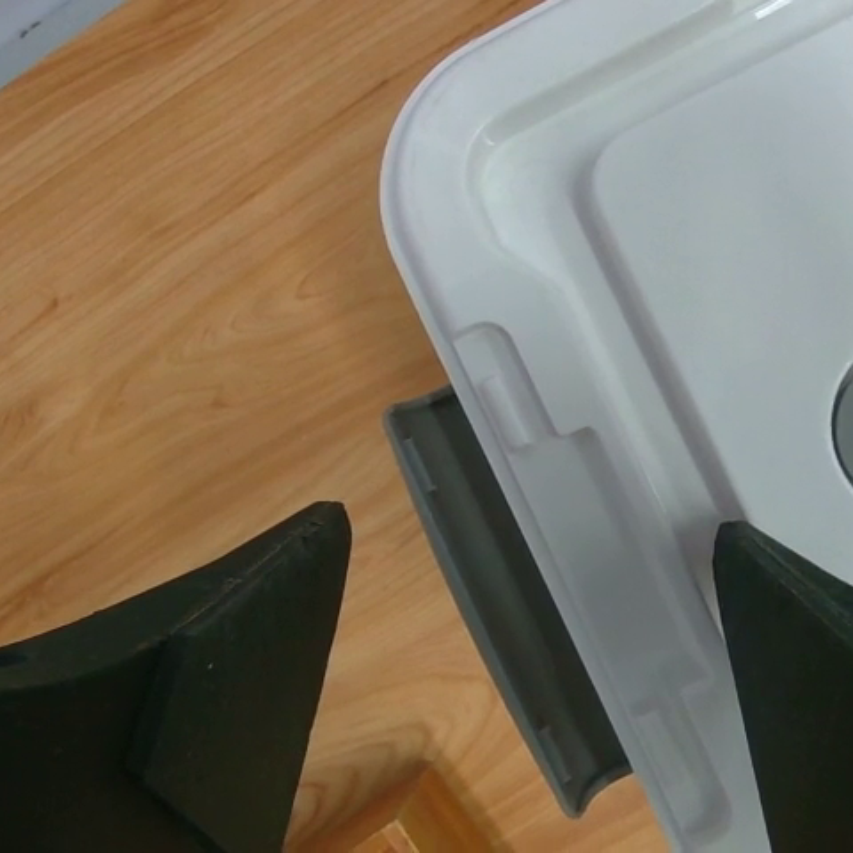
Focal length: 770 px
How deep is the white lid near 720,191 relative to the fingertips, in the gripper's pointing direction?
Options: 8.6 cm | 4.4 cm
4.4 cm
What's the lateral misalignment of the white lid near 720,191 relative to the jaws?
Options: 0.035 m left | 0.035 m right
0.035 m right
